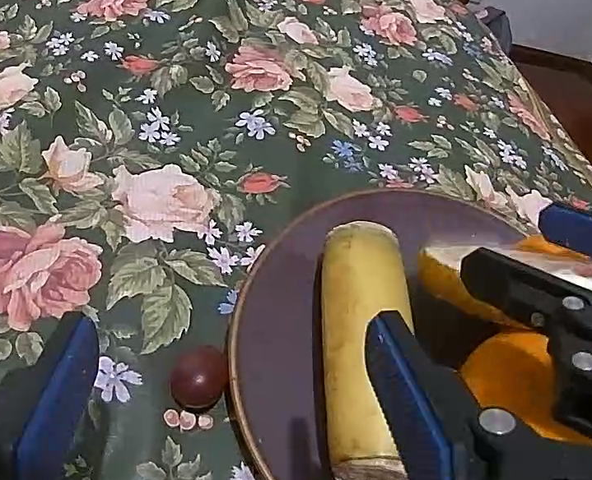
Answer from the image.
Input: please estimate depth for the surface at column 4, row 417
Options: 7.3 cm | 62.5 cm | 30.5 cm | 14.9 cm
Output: 7.3 cm
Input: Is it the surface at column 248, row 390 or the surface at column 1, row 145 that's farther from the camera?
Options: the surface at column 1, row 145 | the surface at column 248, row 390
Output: the surface at column 1, row 145
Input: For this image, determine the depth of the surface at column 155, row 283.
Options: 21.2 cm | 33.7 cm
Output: 21.2 cm
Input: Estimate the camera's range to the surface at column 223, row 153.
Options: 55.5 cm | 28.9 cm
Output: 28.9 cm
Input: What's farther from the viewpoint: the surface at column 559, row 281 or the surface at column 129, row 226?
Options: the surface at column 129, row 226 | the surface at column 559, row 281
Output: the surface at column 129, row 226
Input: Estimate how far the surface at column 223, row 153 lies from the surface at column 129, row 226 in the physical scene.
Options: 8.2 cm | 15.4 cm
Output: 8.2 cm
